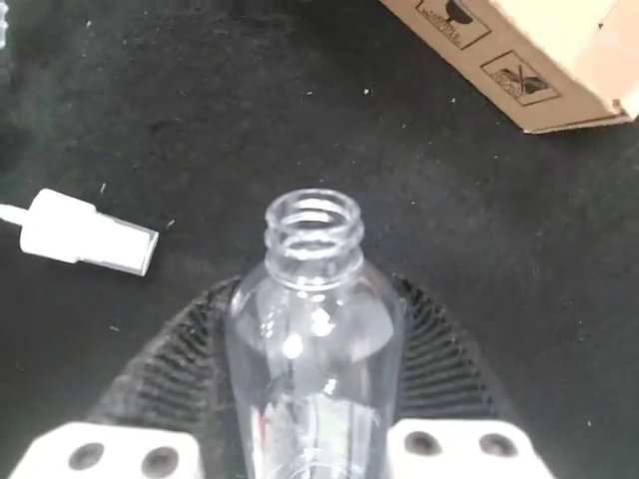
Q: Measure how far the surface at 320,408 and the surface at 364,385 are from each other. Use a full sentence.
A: Measured point to point, the surface at 320,408 and the surface at 364,385 are 1.1 centimeters apart.
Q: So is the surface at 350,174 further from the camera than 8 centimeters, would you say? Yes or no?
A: Yes.
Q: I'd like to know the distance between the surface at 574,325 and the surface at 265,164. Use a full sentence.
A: distance from the surface at 574,325 to the surface at 265,164 is roughly 15.2 centimeters
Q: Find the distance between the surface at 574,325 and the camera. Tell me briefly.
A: The depth at the surface at 574,325 is 20.0 centimeters.
